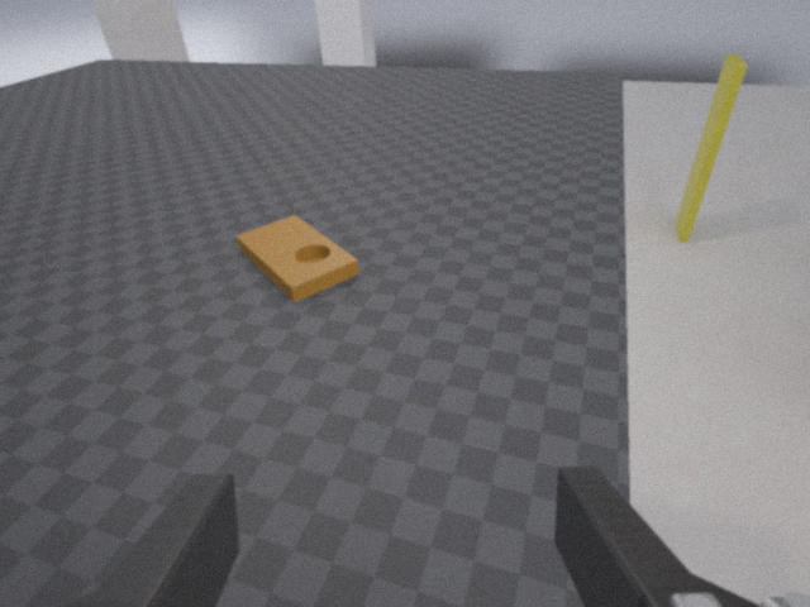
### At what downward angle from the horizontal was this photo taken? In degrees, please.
approx. 37 degrees

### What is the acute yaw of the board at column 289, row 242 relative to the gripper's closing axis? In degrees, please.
approx. 54 degrees

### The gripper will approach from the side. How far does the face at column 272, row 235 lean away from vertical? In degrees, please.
approx. 90 degrees

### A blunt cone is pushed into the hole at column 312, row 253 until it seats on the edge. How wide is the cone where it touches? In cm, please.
approx. 2.6 centimetres

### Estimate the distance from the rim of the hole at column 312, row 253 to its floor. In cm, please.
approx. 0.9 centimetres

